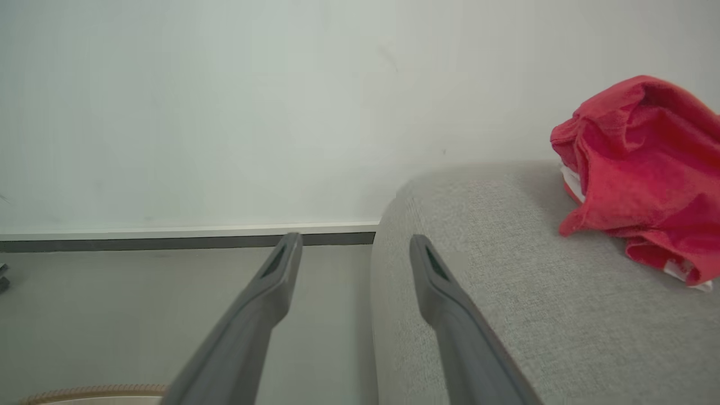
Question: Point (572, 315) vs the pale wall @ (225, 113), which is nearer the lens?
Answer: point (572, 315)

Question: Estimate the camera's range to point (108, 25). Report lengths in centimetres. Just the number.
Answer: 41.4

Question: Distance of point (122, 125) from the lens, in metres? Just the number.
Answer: 0.513

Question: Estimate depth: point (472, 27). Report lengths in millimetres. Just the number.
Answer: 442

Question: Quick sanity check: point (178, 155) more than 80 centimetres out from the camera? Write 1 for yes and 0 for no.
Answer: 0

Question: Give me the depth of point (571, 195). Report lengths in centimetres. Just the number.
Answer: 24.7

